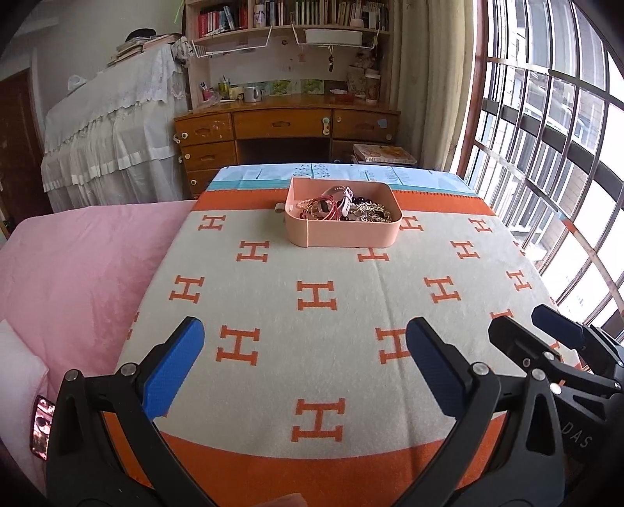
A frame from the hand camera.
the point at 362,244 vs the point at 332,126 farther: the point at 332,126
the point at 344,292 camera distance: 292 millimeters
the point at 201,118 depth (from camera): 1031 millimeters
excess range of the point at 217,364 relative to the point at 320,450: 65 millimeters
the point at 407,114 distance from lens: 985 millimeters
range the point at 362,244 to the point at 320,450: 277 millimeters
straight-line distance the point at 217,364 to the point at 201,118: 1210 millimeters
